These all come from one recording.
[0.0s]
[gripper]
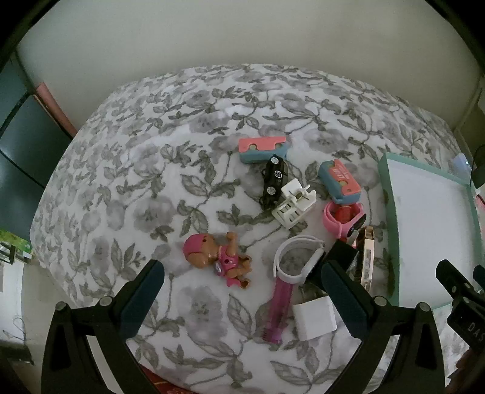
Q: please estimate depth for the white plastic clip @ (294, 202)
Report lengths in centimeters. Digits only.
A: 18.6
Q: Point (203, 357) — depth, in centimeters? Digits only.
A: 16.3
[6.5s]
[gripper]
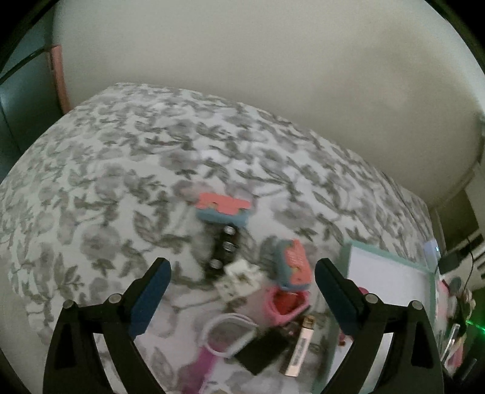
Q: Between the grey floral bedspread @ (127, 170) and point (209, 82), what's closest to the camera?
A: grey floral bedspread @ (127, 170)
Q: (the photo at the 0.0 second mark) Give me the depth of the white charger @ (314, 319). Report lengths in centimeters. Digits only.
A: 15.1
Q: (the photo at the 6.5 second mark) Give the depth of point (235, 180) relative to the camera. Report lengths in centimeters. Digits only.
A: 29.5
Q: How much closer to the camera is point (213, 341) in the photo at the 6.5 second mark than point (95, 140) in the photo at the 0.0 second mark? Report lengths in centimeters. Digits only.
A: 20.6
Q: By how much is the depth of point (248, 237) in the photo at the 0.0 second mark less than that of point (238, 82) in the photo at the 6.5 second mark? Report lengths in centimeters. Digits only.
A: 21.5
